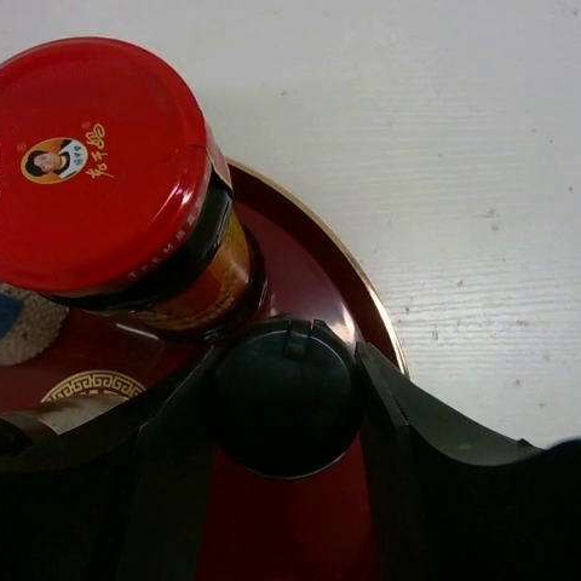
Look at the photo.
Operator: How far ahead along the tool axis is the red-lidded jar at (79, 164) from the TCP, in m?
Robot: ~0.013 m
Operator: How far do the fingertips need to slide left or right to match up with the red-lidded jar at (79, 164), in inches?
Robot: left by 1.9 in
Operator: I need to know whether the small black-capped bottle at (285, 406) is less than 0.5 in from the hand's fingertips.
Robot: no
